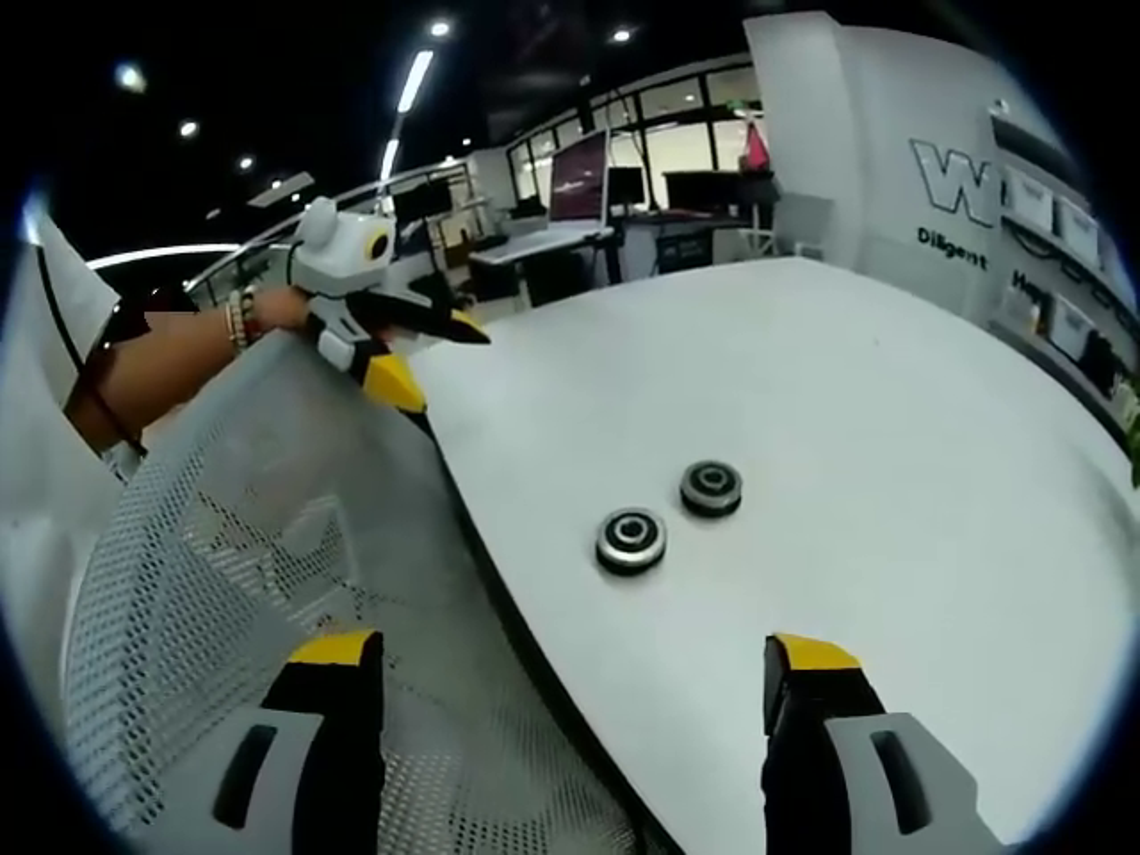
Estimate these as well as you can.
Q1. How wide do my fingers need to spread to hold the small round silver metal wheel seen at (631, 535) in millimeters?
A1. approx. 40mm

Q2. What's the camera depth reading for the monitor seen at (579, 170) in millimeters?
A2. approx. 676mm

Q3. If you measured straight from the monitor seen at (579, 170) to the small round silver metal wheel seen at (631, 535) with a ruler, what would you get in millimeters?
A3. approx. 824mm

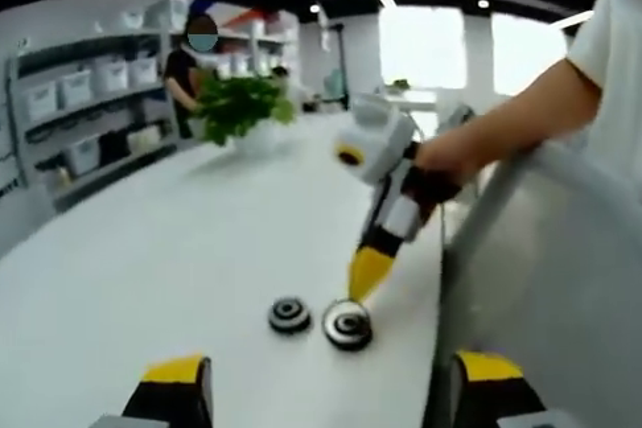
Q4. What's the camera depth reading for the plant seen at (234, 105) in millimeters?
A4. approx. 770mm

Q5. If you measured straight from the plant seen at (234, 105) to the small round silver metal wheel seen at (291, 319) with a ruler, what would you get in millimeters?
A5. approx. 729mm

